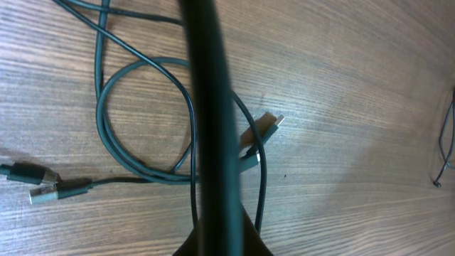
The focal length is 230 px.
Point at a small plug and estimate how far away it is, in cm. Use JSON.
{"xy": [25, 173], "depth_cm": 13.8}
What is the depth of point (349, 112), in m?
0.283
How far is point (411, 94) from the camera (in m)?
0.348
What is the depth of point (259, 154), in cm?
22.0
